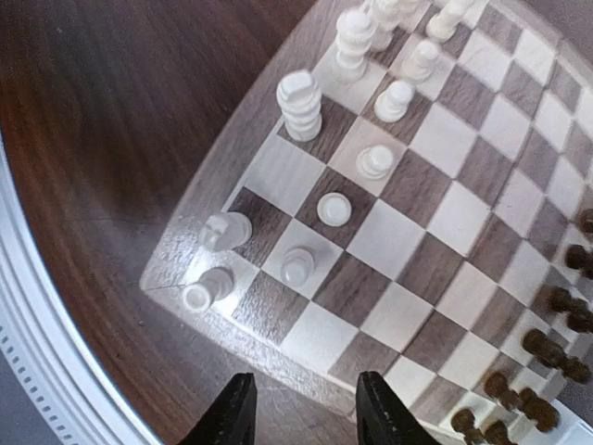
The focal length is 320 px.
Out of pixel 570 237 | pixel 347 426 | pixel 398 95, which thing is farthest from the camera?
pixel 347 426

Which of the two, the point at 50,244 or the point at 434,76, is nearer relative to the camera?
the point at 434,76

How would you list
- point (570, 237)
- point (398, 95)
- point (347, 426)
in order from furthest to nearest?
1. point (347, 426)
2. point (570, 237)
3. point (398, 95)

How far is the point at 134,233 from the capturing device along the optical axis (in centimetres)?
18.3

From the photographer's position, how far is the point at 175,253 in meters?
0.157

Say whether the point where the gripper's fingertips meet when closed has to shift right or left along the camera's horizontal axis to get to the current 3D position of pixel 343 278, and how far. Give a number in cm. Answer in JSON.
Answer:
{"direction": "right", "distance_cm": 1.9}

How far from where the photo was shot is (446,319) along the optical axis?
0.152 meters

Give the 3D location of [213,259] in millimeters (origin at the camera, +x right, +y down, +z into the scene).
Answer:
(-45, 20, 157)

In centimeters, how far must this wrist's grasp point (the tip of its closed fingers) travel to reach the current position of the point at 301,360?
6.7

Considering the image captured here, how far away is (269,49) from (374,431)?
0.198m

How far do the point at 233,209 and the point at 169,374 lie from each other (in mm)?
129

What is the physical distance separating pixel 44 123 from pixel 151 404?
23.4 cm

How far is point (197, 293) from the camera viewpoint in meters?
0.127

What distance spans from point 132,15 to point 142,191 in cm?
13.8

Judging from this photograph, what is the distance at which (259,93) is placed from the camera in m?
0.152

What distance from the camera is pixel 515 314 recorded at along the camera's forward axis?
15.0 cm

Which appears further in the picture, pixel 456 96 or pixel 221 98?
pixel 221 98

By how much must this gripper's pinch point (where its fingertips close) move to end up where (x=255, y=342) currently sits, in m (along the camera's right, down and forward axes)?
(-0.026, 0.010, 0.065)

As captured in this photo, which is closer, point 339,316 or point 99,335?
point 339,316

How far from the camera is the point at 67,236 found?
0.186 metres

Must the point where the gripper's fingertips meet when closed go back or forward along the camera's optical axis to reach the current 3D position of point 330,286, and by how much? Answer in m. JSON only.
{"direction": "forward", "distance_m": 0.062}

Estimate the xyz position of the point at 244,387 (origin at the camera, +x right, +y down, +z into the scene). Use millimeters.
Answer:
(-17, 49, 83)

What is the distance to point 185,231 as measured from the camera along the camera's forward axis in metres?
0.157

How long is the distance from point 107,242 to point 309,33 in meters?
0.181

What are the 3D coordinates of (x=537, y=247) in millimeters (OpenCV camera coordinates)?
(139, 16, 148)

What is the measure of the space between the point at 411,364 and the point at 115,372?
0.678ft

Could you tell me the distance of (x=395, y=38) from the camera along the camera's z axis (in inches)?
5.81
